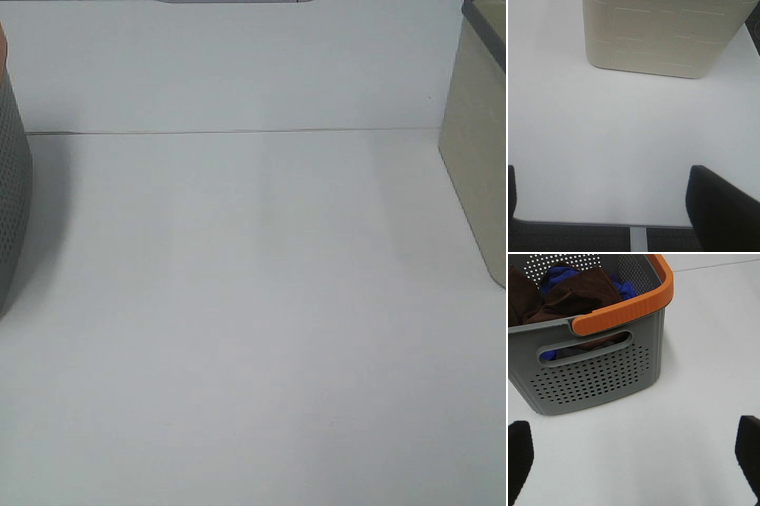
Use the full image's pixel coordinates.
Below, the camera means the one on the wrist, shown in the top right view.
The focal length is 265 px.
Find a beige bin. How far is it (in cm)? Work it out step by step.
Pixel: (665, 34)
Edge pixels: (584, 37), (733, 37)
Span in pixels = 733 - 584 = 149 px
Physical span: about 21.6 cm
Depth = focal length * physical span / span in pixels = 265 * 21.6 / 149 = 38.4 cm
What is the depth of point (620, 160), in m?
0.370
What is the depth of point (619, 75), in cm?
46.8
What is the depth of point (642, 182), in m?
0.353
